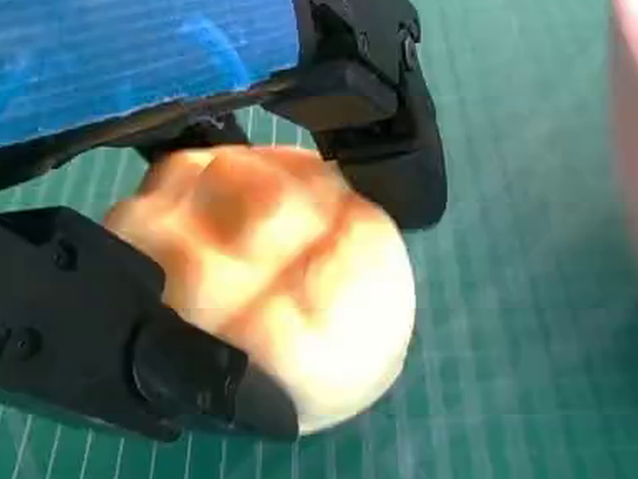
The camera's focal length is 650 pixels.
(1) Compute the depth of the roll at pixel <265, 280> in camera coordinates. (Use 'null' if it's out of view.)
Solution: approximately 128 millimeters
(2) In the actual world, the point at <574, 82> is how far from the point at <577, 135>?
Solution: approximately 32 millimeters
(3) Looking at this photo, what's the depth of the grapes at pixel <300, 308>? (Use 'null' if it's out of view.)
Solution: null
